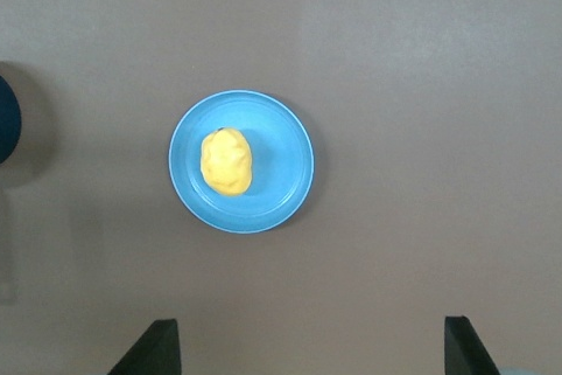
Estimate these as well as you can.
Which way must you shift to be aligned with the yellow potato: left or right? left
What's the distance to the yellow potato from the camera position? 57.8cm
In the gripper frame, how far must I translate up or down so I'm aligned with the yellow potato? up: 2.2cm
